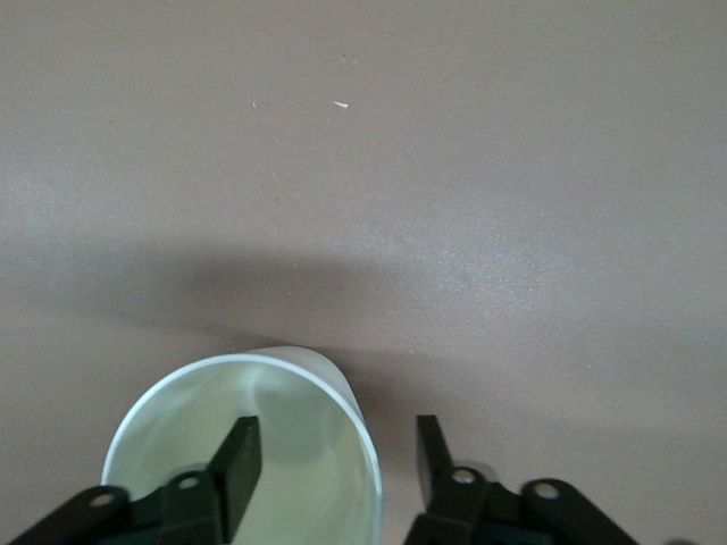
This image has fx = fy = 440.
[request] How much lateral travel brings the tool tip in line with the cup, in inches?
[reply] left by 0.4 inches
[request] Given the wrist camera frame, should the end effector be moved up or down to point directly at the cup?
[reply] down
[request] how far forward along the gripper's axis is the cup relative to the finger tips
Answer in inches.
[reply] 0.4 inches
